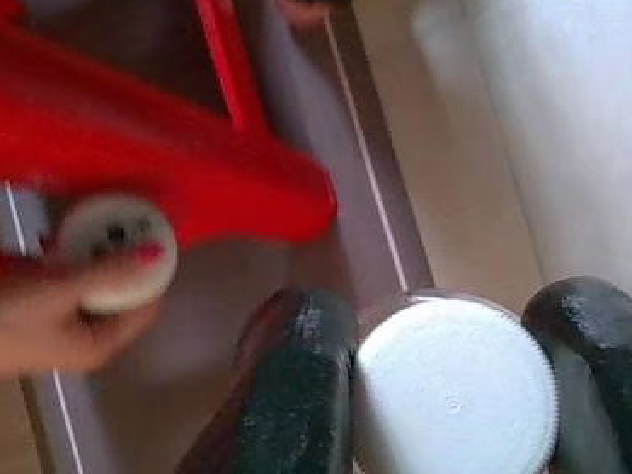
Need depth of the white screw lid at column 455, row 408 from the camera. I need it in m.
In this image, the depth of the white screw lid at column 455, row 408 is roughly 0.080 m.
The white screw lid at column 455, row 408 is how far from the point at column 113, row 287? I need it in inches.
A string stretched from the point at column 113, row 287 to the white screw lid at column 455, row 408 would measure 13.4 in.
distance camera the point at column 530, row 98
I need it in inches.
In camera coordinates, the point at column 530, row 98 has a depth of 24.7 in.
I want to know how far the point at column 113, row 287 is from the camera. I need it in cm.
The point at column 113, row 287 lies at roughly 39.6 cm from the camera.
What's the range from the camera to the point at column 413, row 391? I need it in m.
The point at column 413, row 391 appears at a camera distance of 0.082 m.
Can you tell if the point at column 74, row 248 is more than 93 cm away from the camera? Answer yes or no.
no
